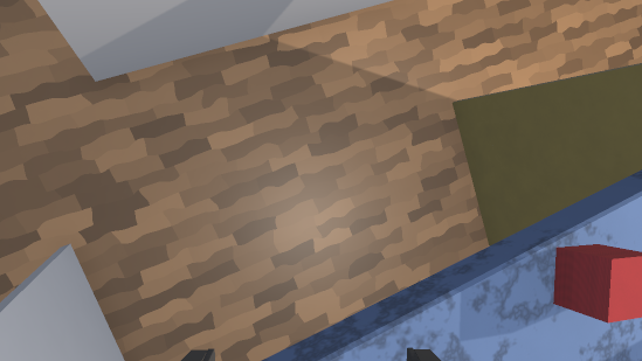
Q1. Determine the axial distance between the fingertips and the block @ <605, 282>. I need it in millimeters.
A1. 65 millimeters

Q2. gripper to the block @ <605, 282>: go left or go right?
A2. right

